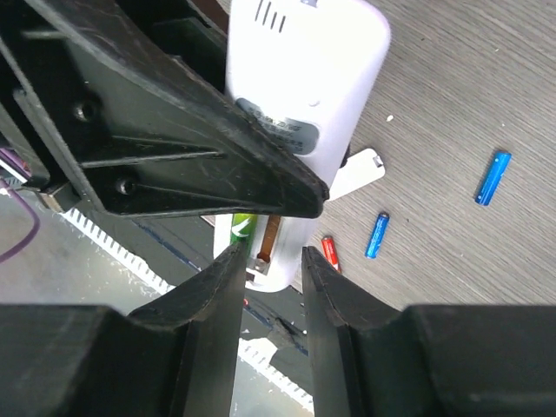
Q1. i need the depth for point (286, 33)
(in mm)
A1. around 85 millimeters

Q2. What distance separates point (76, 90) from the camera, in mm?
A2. around 103 millimeters

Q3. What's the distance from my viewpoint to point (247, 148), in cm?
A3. around 10.0 centimeters

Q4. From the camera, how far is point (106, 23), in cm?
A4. around 8.7 centimeters

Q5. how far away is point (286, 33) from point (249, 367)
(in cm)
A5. around 40.9 centimeters

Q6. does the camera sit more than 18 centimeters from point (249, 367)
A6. yes

